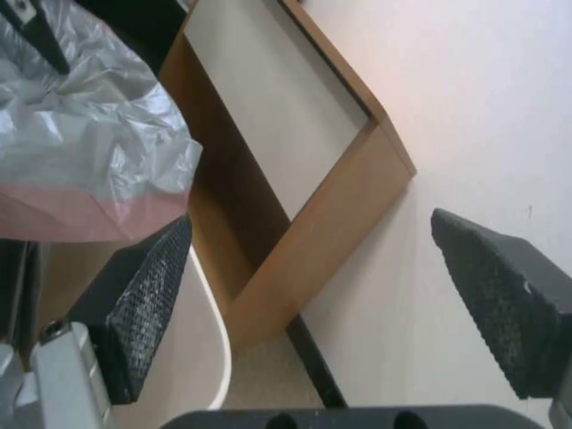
### Which one's nearer, the table at x=333, y=196 or the point at x=373, y=71?
The table at x=333, y=196, it seems.

### For this image, determine the depth of the point at x=518, y=196. In cm, please. Roughly is fine.
Looks like 54 cm.

### Give the depth of the point at x=304, y=180 relative to the camera. In cm, please. Roughly is fine.
The depth is 40 cm.

### How far back from the lens is the point at x=521, y=282, in cm? Roughly is fine.
Close to 8 cm.

### How far is the point at x=473, y=377 from where the picture was taken, in cm? Roughly is fine.
Approximately 56 cm.

### What is the distance between the camera and the point at x=472, y=354, in cm? Roughly is fine.
About 56 cm from the camera.

### What distance is there between the point at x=304, y=180 and the table at x=333, y=196, in cm? Roughly is fine.
Around 5 cm.

